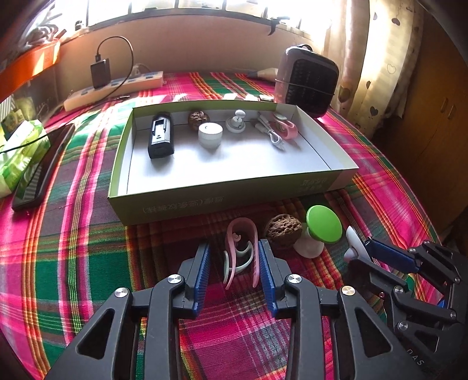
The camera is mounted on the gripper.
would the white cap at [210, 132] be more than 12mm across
Yes.
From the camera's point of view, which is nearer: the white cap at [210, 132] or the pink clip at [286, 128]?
The white cap.
